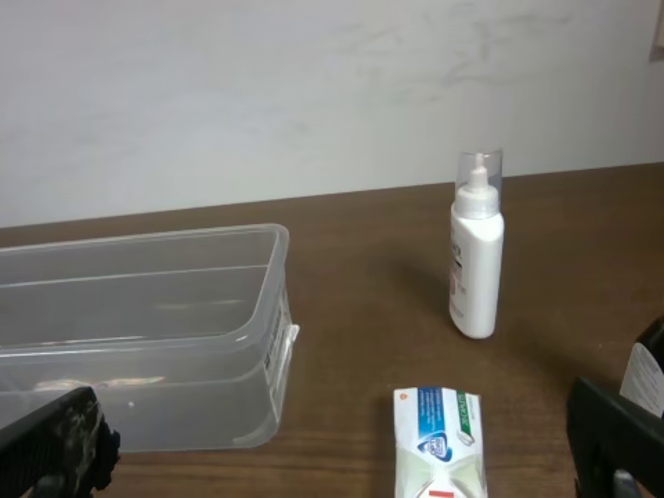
Between the point at (x=403, y=458) and the point at (x=371, y=137), which is further from where the shot was taken? Format: JSON
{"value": "point at (x=371, y=137)"}
How much distance separates the camera from the point at (x=123, y=105)? Use mm. Format: JSON
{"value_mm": 577}
The point at (x=65, y=404) vs the point at (x=587, y=260): is the first one nearer the camera? Format: JSON
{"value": true}
Say how far the point at (x=65, y=404) is from the point at (x=545, y=97). Use mm. Format: JSON
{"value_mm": 605}
am i right that the point at (x=430, y=408) is further from camera than the point at (x=545, y=97)
Format: JSON
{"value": false}
Estimate how far the point at (x=587, y=260) lies from the point at (x=123, y=105) in the physical scene. Use mm. Format: JSON
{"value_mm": 568}
